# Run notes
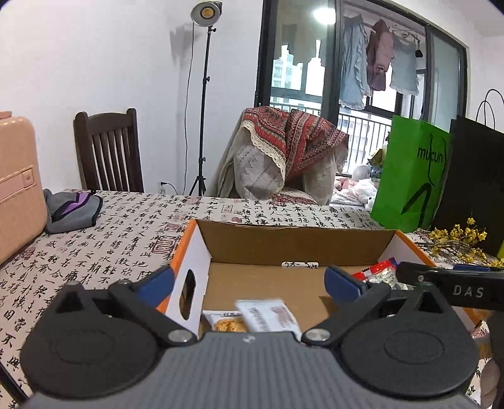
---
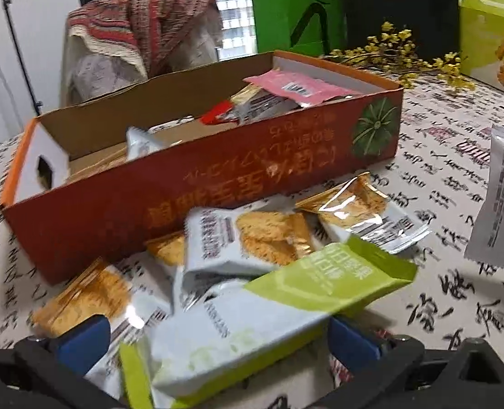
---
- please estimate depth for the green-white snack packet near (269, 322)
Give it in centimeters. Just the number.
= 13.9
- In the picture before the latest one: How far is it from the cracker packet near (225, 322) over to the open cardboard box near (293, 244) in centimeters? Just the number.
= 16.4
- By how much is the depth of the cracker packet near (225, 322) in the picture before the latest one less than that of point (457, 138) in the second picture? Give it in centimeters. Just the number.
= 12.8
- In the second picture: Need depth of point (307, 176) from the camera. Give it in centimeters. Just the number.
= 27.0
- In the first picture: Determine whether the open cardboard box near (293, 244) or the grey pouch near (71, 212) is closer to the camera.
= open cardboard box
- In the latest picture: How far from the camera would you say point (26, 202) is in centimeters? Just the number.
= 17.1
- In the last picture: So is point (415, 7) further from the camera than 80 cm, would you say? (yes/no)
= No
